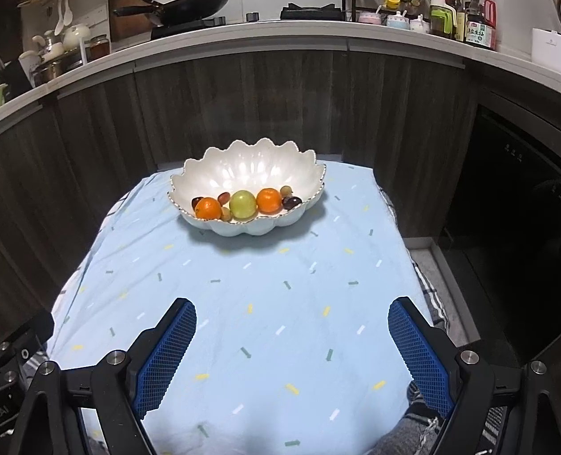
Q: Roughly how far is pixel (390, 290) from pixel (490, 147) in the actual scene (inches)?
A: approx 22.5 inches
Q: Find the depth of pixel (333, 237). [inches]
A: 17.1 inches or so.
Q: How far does the camera sit from pixel (440, 180) (inches)?
A: The depth is 32.0 inches.
Q: Give the depth of pixel (390, 290) relative to the camera. [inches]
A: It's 13.5 inches away.
Q: How far does pixel (424, 34) lie from the point of view of this shot (inches)?
A: Roughly 19.8 inches from the viewpoint.
Q: I need the actual distance from pixel (424, 34) to pixel (333, 237), not the on-screen one. [inches]
A: I'd say 23.2 inches.
